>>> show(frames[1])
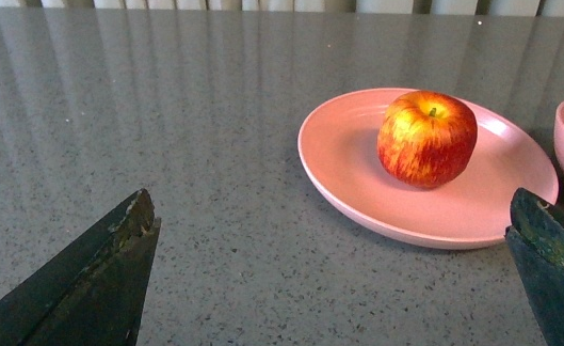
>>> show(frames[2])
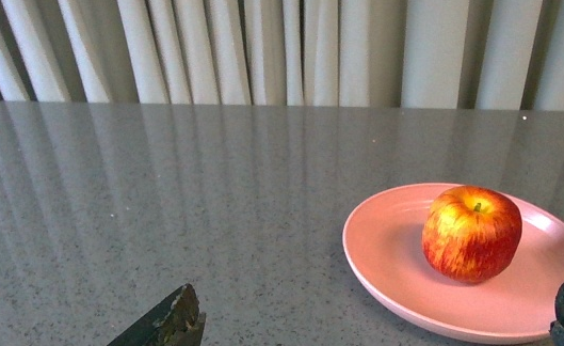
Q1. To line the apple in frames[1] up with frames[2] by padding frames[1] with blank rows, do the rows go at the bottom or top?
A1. top

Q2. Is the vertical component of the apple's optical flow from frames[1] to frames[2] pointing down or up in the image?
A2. down

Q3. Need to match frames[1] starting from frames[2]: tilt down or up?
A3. down

